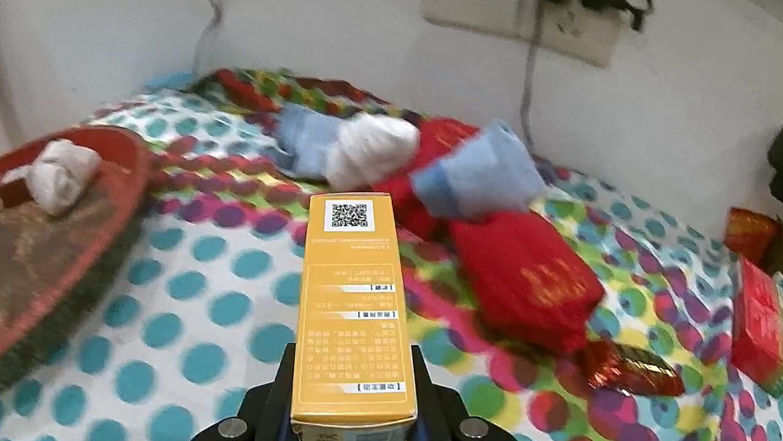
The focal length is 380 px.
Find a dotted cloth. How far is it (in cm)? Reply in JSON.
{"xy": [182, 353], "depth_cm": 17.7}
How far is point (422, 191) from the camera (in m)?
0.213
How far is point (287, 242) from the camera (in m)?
0.241
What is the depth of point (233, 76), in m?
0.402
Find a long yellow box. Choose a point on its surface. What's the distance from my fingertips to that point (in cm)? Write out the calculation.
Where the fingertips would meet: at (355, 361), depth ≈ 12.9 cm
Long yellow box: at (351, 303), depth ≈ 10.4 cm
Forward = object depth - fingertip depth = 10.4 - 12.9 = -2.5 cm
Right of the fingertips ≈ -0.1 cm
Down from the fingertips ≈ -2.4 cm
Total distance = sqrt(forward^2 + right^2 + down^2) = sqrt((-2.5)^2 + (-0.1)^2 + (-2.4)^2) = 3.5 cm
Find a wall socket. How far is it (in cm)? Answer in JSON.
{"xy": [555, 12], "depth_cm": 23.1}
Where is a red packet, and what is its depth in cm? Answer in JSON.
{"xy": [527, 285], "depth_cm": 16.5}
